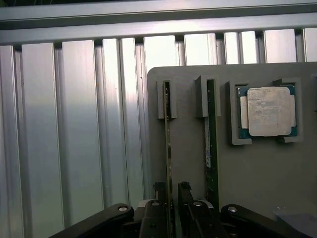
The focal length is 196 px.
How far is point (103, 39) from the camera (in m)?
0.190
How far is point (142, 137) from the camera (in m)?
0.188
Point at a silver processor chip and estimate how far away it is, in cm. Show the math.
Pixel: (270, 111)
Endpoints: (269, 87), (271, 136)
Span in the image = √((271 - 269)² + (136 - 87)²) = 49 px
True span ≈ 4.3 cm
Distance from the camera = focal length × true span / span in the image = 196 × 4.3 / 49 = 17.2 cm
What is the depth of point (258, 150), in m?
0.181
